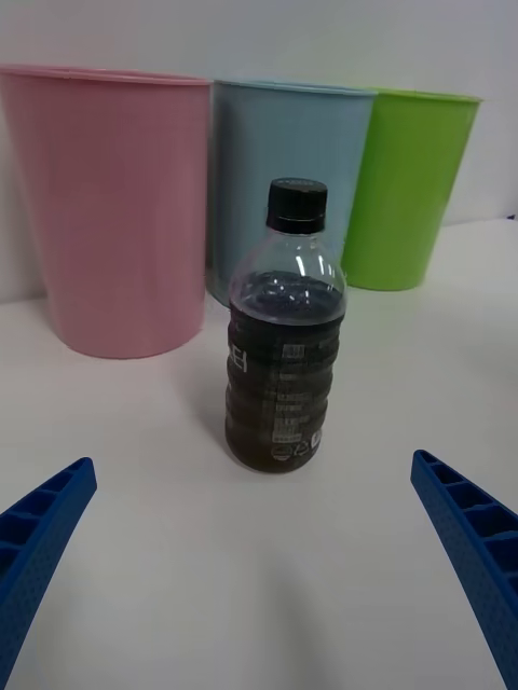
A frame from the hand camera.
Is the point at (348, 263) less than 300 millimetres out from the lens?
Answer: no
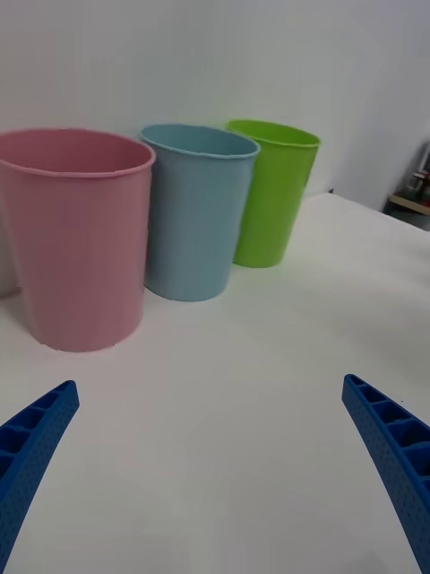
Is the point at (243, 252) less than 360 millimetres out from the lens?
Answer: no
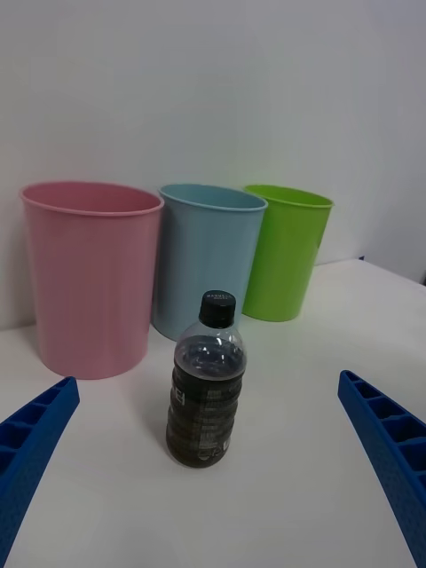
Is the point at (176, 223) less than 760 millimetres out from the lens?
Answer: yes
